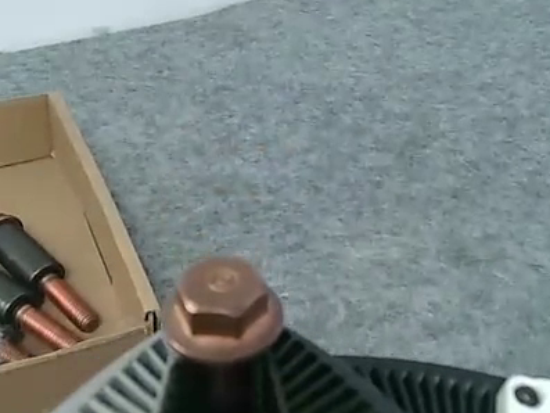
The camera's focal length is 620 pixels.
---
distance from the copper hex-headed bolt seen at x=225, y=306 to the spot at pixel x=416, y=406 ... 5 cm
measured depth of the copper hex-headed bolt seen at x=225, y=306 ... 11 cm
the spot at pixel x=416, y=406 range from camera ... 14 cm
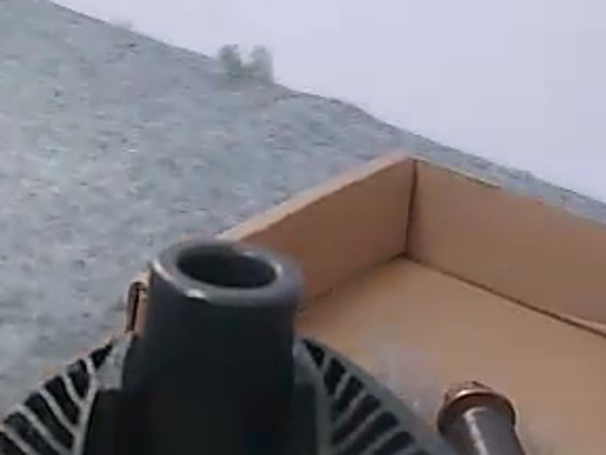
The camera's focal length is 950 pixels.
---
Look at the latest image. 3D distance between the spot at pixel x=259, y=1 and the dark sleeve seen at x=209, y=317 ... 43 cm
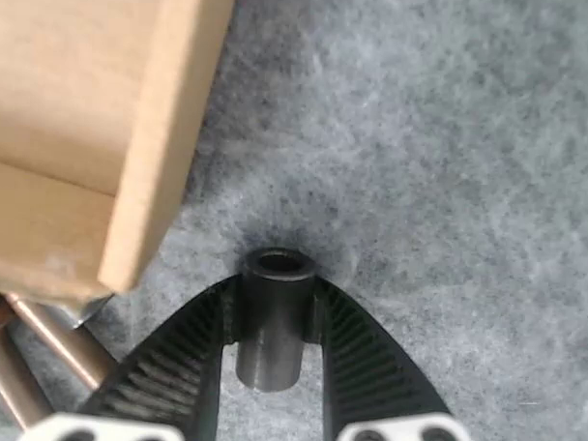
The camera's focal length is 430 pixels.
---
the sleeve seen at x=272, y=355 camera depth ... 11 cm
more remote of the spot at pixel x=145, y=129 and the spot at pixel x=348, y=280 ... the spot at pixel x=348, y=280
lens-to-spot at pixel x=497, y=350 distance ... 13 cm
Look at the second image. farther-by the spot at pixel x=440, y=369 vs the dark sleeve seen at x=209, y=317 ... 18 cm
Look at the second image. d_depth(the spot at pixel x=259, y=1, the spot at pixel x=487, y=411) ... 27 cm
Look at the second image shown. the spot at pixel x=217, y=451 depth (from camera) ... 11 cm
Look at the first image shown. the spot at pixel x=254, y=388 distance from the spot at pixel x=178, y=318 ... 2 cm
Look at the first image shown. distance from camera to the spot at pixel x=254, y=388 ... 12 cm
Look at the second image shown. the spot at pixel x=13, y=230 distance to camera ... 33 cm
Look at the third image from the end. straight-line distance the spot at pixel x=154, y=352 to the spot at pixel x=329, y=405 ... 3 cm
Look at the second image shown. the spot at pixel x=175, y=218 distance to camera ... 36 cm
